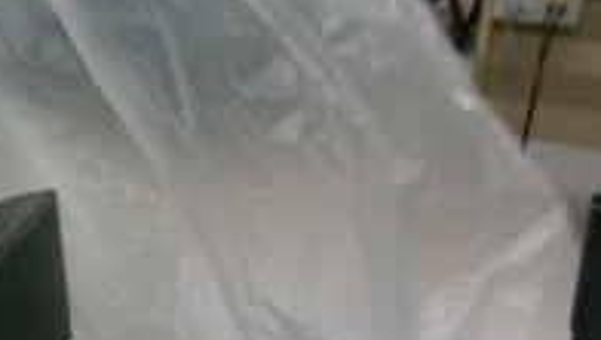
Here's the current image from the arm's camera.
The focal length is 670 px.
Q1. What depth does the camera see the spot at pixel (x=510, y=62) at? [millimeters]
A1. 1436

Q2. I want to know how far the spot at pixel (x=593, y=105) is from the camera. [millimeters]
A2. 1405

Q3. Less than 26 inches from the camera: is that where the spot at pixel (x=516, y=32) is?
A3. nope

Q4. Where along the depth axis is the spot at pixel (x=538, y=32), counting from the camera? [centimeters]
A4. 139.1

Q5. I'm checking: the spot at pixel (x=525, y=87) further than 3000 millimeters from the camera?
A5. nope

